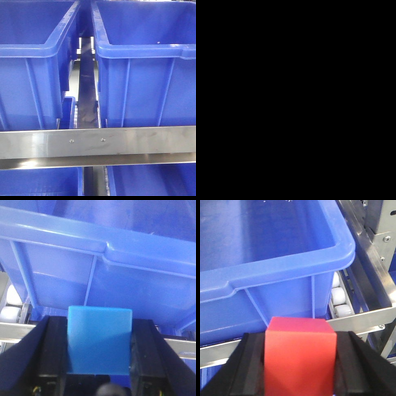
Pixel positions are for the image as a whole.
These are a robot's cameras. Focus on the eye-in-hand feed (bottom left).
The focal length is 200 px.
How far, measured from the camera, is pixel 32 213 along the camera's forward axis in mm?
140

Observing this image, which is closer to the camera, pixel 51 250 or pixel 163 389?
pixel 163 389

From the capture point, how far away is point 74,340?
0.340 ft

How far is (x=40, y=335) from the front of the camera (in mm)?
93

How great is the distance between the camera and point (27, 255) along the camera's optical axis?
0.18m

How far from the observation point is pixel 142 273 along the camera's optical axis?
0.598ft

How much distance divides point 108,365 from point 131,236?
89mm

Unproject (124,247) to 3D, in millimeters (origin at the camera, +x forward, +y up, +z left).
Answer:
(141, 35, -19)

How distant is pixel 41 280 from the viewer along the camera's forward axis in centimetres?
22.3

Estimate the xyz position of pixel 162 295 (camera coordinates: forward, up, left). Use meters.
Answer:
(0.219, 0.003, -0.069)

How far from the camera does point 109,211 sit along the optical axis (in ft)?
1.33

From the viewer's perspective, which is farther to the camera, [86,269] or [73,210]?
[73,210]

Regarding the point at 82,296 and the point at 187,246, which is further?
the point at 82,296

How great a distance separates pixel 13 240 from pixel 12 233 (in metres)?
0.02

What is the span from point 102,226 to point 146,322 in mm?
77

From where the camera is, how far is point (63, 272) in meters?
0.20

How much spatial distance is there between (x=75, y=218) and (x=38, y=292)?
0.650 ft
